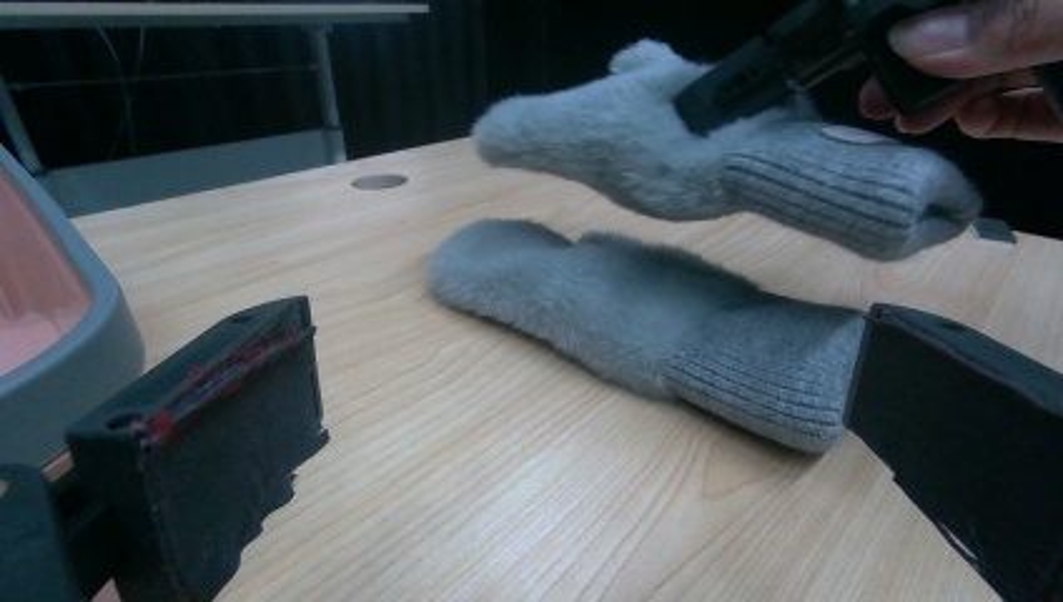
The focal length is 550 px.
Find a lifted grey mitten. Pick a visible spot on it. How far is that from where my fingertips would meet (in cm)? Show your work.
Where the fingertips would meet: at (578, 337), depth ≈ 11.4 cm
Lifted grey mitten: at (738, 156), depth ≈ 20.3 cm
Forward = object depth - fingertip depth = 20.3 - 11.4 = 8.9 cm
Right of the fingertips ≈ 6.7 cm
Down from the fingertips ≈ -6.1 cm
Distance = √(forward² + right² + down²) = √(8.9² + 6.7² + (-6.1)²) = 12.7 cm
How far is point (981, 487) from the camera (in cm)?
6.8
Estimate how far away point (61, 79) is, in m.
1.324
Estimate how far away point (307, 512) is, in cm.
17.1
